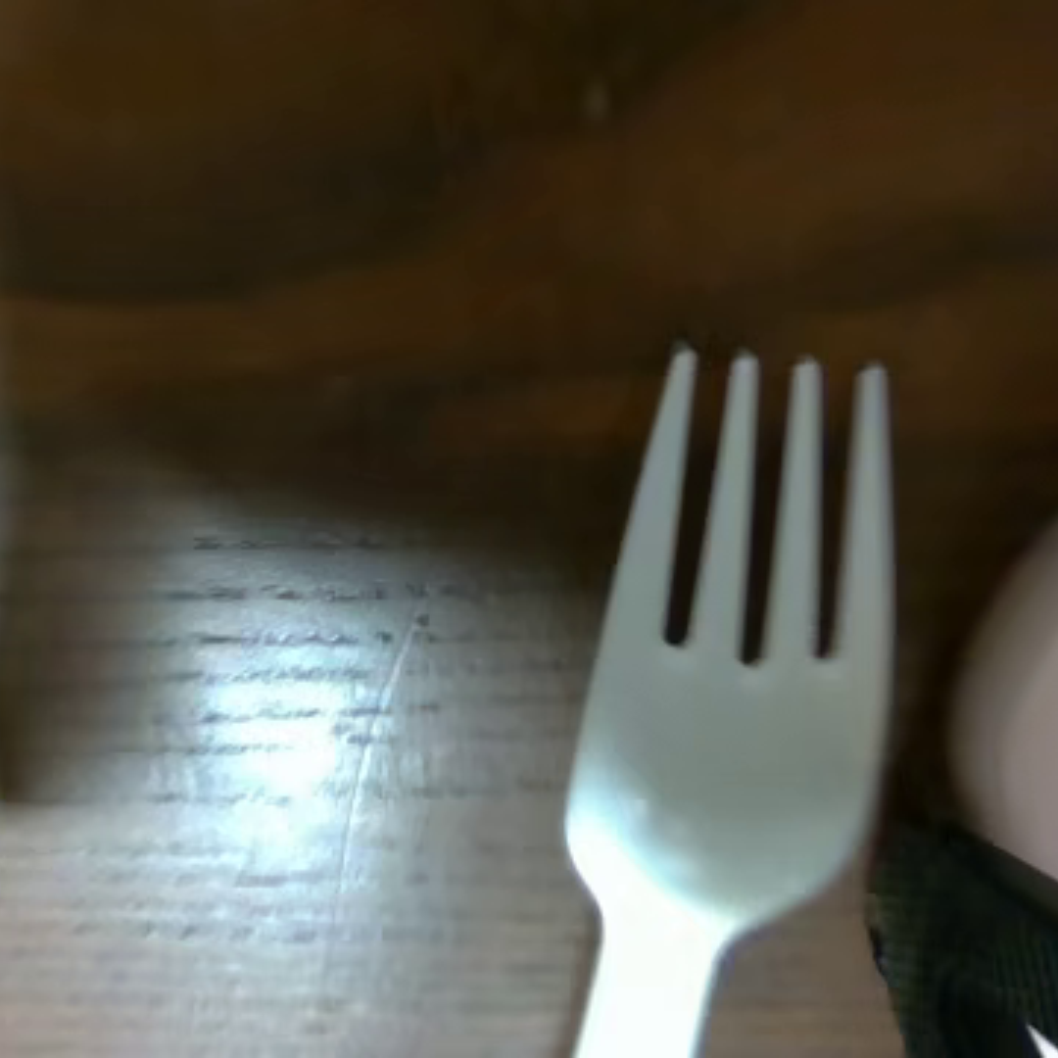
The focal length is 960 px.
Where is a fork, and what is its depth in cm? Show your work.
Location: (727, 765)
Opposite edges: (589, 692), (883, 734)
Size in the image = sqrt((883 - 589)^2 + (734 - 692)^2) = 297 px
True size: about 2.6 cm
Distance from the camera = focal length * true size / size in the image = 960 * 2.6 / 297 = 8.4 cm
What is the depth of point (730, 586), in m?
0.083
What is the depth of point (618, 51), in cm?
7.2
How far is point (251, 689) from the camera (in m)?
0.095
